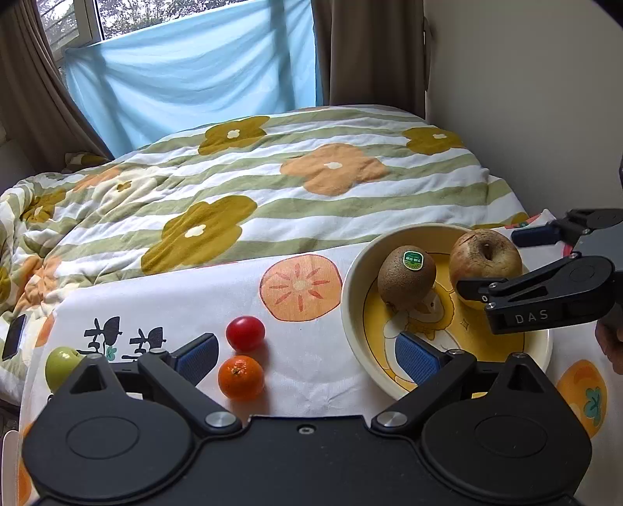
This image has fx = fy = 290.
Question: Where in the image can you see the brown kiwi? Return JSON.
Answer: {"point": [407, 278]}

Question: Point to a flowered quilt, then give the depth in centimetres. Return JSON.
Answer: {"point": [273, 187], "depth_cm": 72.3}

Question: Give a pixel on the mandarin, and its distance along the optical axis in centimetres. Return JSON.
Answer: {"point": [240, 378], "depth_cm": 20.1}

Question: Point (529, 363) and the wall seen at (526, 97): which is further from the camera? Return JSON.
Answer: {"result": "wall seen at (526, 97)"}

